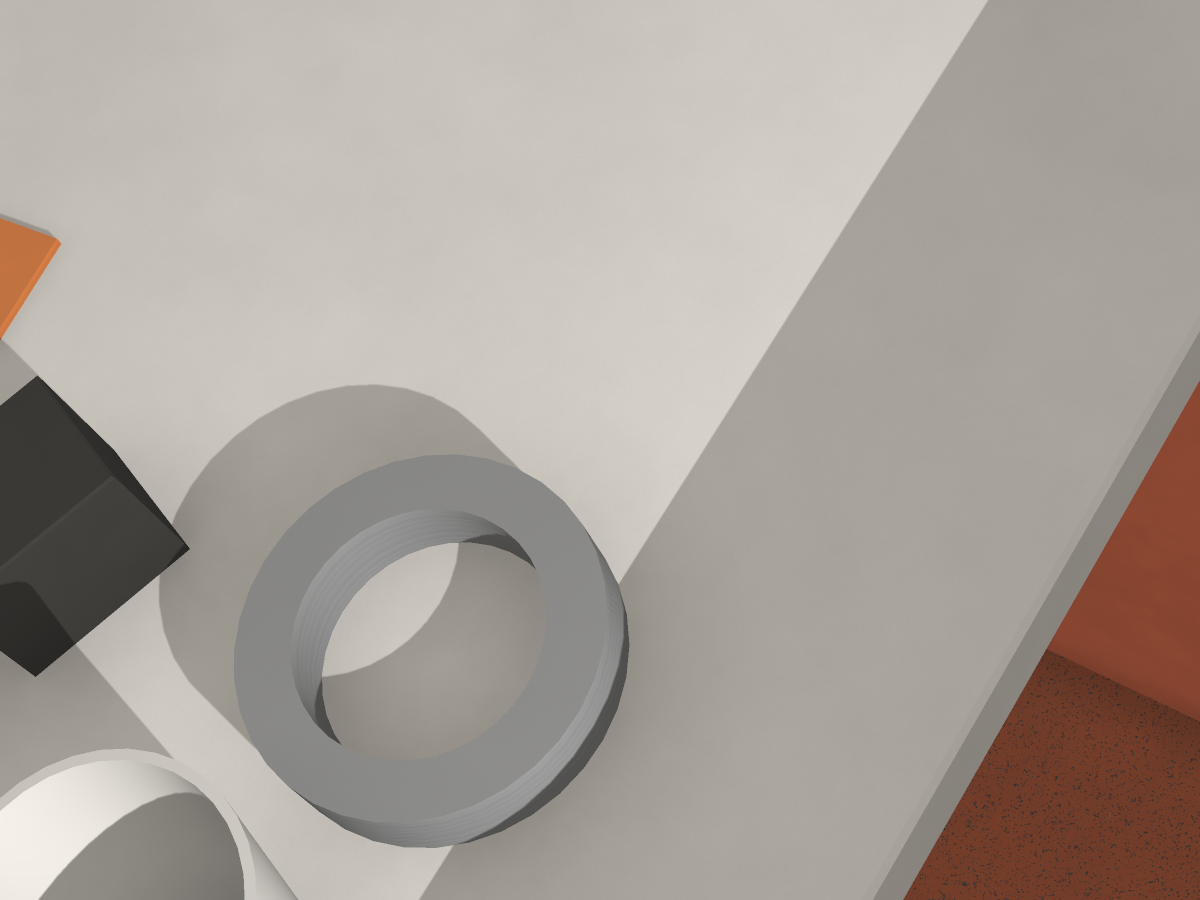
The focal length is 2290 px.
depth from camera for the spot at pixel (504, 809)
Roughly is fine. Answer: around 63 cm
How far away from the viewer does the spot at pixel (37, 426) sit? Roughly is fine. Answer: around 68 cm
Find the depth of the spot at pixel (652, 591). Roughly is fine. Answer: around 66 cm
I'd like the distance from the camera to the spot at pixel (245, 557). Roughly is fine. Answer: around 70 cm
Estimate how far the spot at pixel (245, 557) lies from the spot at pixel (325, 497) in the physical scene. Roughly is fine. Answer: around 4 cm
